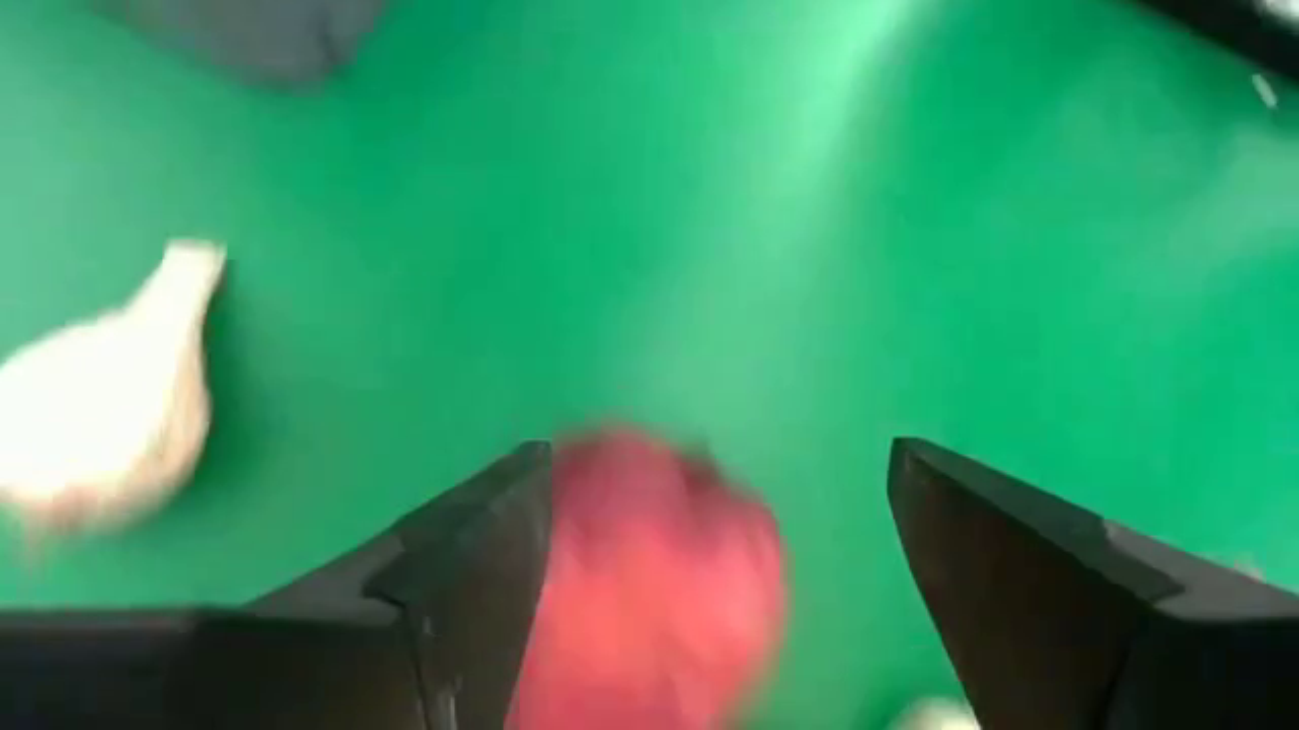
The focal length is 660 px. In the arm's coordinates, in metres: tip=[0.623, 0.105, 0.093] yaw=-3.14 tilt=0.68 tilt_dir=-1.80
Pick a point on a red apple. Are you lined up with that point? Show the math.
Red apple: at (650, 597)
Where the gripper would land if lowered vertically: (682, 491)
Error right in the image ≈ -0.006 m
Error up in the image ≈ -0.020 m
Image right, in the arm's axes = (cos(yaw), sin(yaw)) = (cos(-3.14), sin(-3.14)) = (-1.000, -0.002)
Image up, in the arm's axes = (-sin(yaw), cos(yaw)) = (0.002, -1.000)
Move = error right × image right + error up × image up = -0.006 × (-1.000, -0.002) + (-0.020) × (0.002, -1.000) = (0.006, 0.020) m
Target = tip + move = (0.623, 0.105) + (0.006, 0.020) = (0.629, 0.125) m
Distance to move = √(0.006² + 0.020²) = 0.021 m
Lined up (within 0.02 m)? 0.021 ≥ 0.02, so no
